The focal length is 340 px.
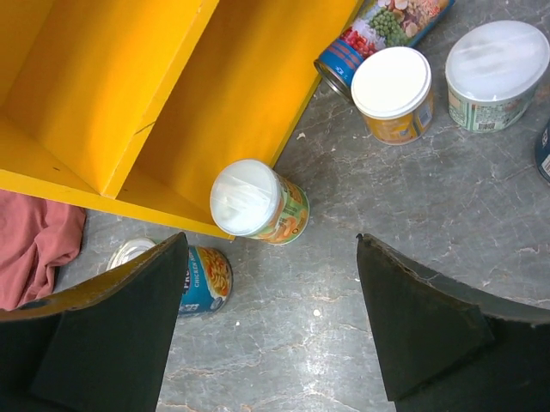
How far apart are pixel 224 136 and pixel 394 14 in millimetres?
235

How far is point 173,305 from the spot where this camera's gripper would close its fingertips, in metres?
0.048

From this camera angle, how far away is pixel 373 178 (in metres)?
0.350

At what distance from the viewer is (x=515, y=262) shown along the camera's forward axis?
0.279 meters

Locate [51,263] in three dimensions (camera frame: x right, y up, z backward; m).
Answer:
(-0.357, -0.091, -0.529)

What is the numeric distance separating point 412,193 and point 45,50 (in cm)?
39.5

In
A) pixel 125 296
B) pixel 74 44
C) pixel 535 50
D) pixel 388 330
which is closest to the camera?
pixel 125 296

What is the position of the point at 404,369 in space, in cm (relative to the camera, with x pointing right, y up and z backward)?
(3.8, -4.7, -9.7)

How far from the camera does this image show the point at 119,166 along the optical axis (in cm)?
25.0

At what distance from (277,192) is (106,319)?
0.767 ft

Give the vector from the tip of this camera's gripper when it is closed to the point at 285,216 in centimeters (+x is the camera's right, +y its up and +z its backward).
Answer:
(1.2, 0.7, -17.9)

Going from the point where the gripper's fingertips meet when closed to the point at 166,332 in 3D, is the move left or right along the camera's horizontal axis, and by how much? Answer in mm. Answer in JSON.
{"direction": "left", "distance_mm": 37}

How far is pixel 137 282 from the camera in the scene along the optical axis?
0.095 metres

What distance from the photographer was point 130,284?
9.1 centimetres

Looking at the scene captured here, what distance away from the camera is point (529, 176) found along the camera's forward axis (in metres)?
0.288

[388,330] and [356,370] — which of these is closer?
[388,330]

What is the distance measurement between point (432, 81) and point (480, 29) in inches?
3.11

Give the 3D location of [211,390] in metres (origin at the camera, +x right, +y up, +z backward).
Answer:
(-0.073, -0.212, -0.384)

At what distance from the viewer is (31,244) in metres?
0.572

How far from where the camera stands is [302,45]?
413mm

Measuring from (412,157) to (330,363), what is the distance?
222 mm

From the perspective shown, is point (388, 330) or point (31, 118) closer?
point (388, 330)

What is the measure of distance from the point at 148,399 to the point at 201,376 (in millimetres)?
327

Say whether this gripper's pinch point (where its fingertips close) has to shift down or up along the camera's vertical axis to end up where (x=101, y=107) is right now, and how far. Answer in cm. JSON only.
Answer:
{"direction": "up", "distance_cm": 9.8}

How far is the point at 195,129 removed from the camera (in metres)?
0.465

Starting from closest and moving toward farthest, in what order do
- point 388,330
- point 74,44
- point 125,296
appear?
point 125,296, point 388,330, point 74,44
